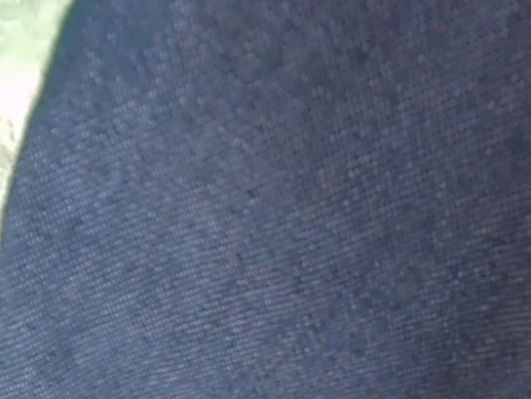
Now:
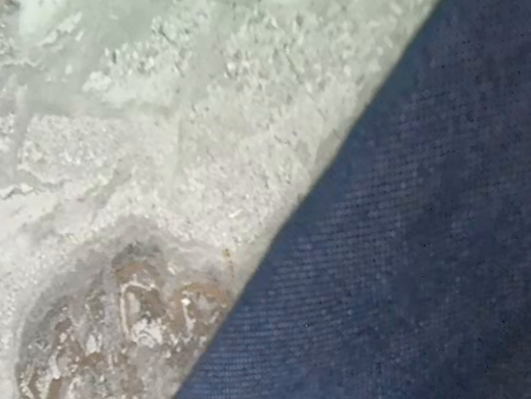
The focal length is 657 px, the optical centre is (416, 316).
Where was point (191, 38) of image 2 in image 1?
out of view
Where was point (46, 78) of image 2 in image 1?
out of view
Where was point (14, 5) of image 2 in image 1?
out of view
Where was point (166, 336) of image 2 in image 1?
out of view
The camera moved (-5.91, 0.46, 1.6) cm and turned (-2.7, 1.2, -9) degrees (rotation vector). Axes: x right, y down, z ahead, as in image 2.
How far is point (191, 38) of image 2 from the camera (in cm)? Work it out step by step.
Match in image 1: out of view, so can't triangulate
Depth: about 14.5 cm
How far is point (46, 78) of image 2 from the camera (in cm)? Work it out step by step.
Match in image 1: out of view, so can't triangulate
Depth: about 17.0 cm
